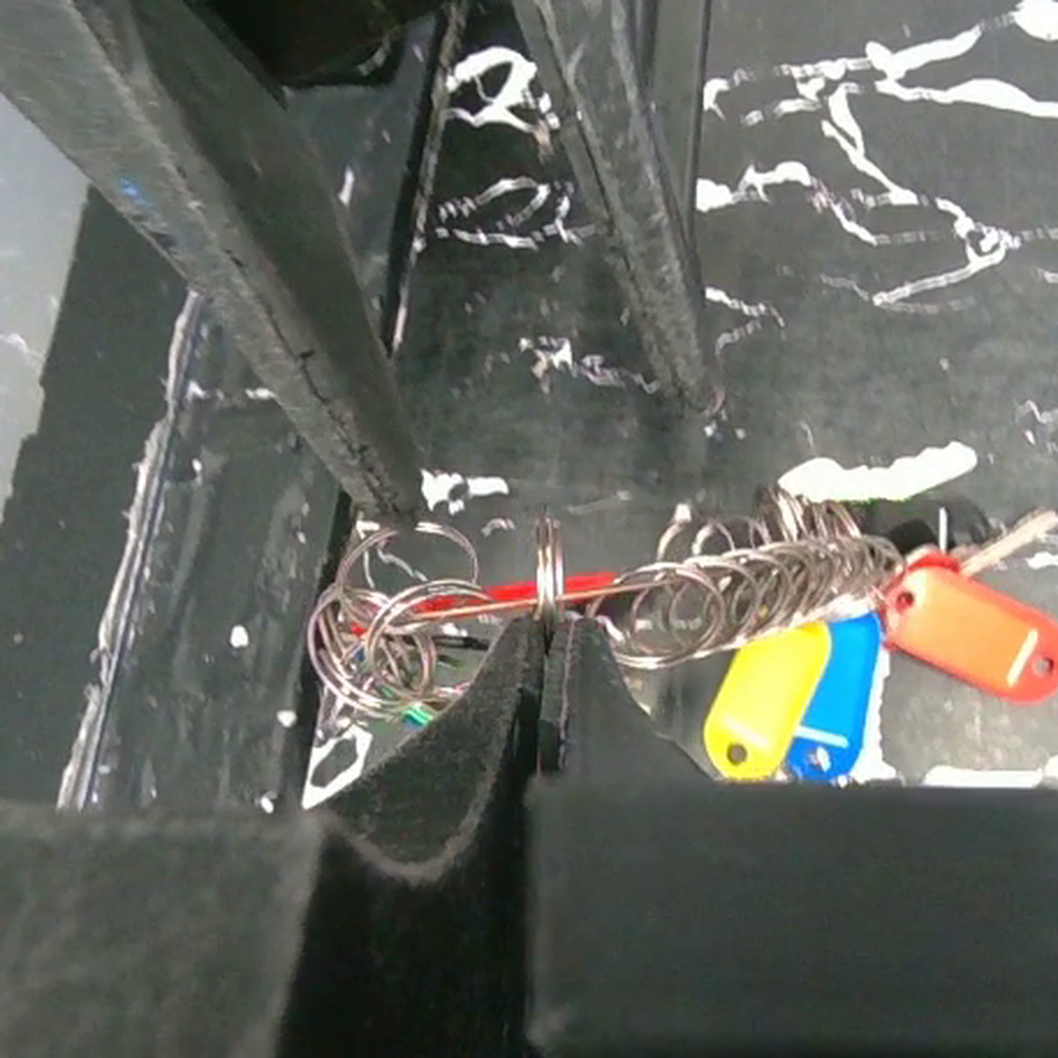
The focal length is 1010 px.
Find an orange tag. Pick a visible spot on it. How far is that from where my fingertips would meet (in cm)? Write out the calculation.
Where the fingertips would meet: at (550, 641), depth ~ 14.9 cm
Orange tag: at (966, 628), depth ~ 23.7 cm
Forward = object depth - fingertip depth = 23.7 - 14.9 = 8.8 cm
Right of the fingertips ~ 9.4 cm
Down from the fingertips ~ 0.8 cm
Distance = sqrt(forward**2 + right**2 + down**2) = sqrt(8.8**2 + 9.4**2 + 0.8**2) = 12.9 cm
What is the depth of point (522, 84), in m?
0.322
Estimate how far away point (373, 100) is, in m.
0.334
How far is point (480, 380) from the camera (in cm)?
30.3
